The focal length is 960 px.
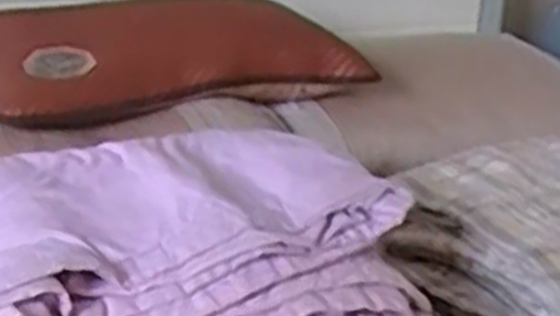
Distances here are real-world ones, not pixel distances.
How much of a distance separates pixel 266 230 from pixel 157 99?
1.127 ft

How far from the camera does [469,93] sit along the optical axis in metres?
1.42

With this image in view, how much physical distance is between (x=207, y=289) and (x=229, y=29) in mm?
417

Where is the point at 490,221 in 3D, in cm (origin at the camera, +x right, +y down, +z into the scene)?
(21.6, 6.5, 99.8)

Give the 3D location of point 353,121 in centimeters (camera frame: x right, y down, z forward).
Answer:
(9.6, -4.8, 126.5)

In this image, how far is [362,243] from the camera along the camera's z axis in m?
0.87

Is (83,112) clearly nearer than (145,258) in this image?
No

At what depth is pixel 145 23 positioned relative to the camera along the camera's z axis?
3.659 ft

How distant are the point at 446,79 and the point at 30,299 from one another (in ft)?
2.71

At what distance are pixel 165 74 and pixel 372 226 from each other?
14.40 inches

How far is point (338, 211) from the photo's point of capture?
878 mm

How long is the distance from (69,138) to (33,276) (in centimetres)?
31.8

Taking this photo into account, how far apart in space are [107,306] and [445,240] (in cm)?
41.5

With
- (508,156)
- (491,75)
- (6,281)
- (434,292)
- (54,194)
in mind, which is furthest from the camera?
(491,75)

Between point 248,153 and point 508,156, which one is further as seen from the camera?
point 508,156

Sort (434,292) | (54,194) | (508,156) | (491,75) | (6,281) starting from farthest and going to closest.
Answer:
(491,75) > (508,156) > (434,292) > (54,194) > (6,281)

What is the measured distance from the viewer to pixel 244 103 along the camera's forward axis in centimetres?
118.2

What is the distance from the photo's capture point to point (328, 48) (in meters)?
1.20

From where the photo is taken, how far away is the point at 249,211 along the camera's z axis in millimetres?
858

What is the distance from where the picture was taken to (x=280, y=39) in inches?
45.72

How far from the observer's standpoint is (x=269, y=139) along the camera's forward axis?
954 millimetres

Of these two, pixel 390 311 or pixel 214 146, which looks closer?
pixel 390 311

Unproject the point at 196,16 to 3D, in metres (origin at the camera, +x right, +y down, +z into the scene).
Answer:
(-0.098, -0.164, 1.122)
